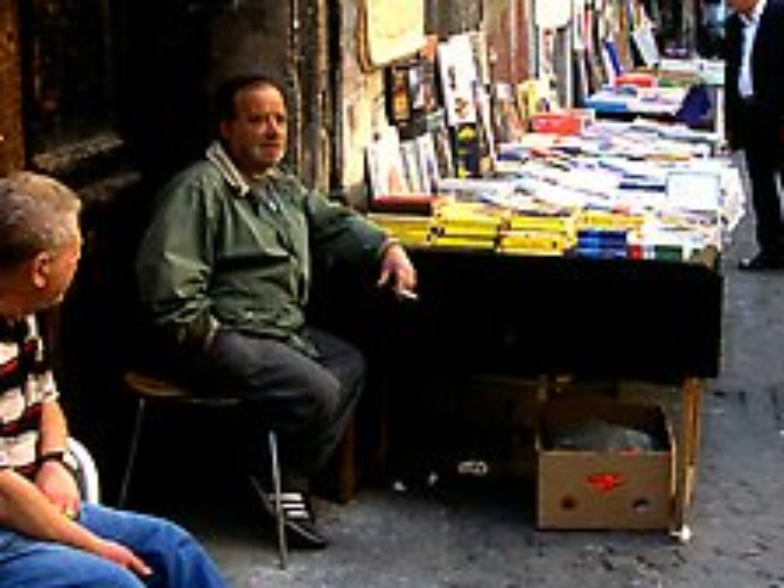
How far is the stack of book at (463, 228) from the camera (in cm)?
591.4
